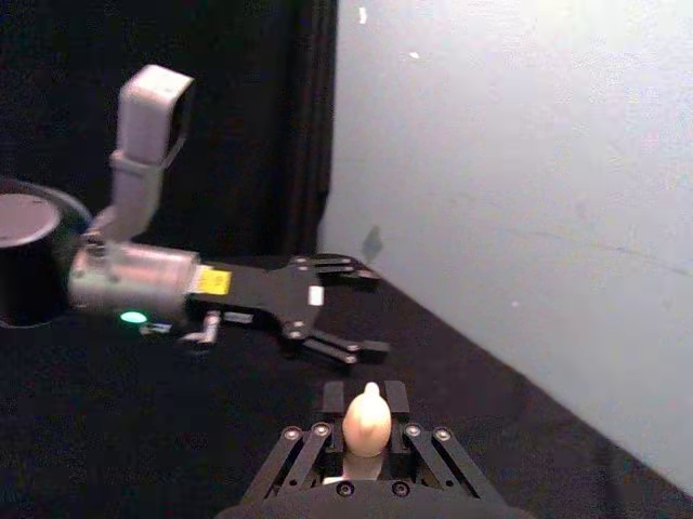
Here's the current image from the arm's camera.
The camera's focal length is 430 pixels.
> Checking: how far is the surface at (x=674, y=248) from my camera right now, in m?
0.363 m
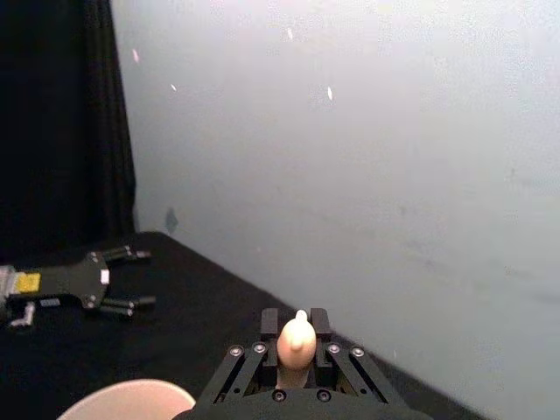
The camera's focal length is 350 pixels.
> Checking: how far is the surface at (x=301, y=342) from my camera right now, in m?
0.136 m
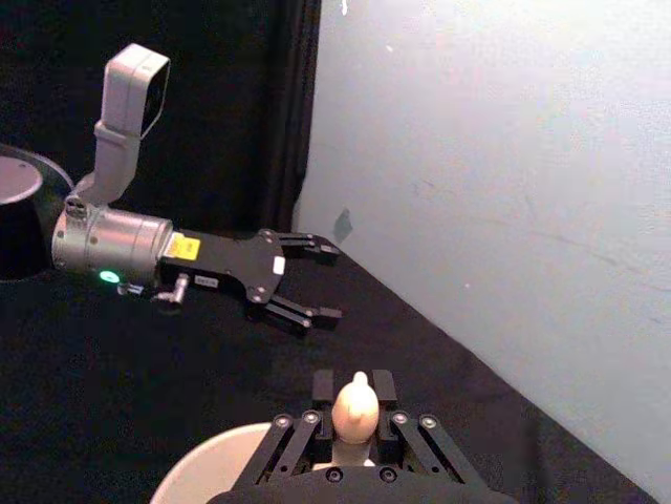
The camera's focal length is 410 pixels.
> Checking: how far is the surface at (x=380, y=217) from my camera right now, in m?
0.714 m
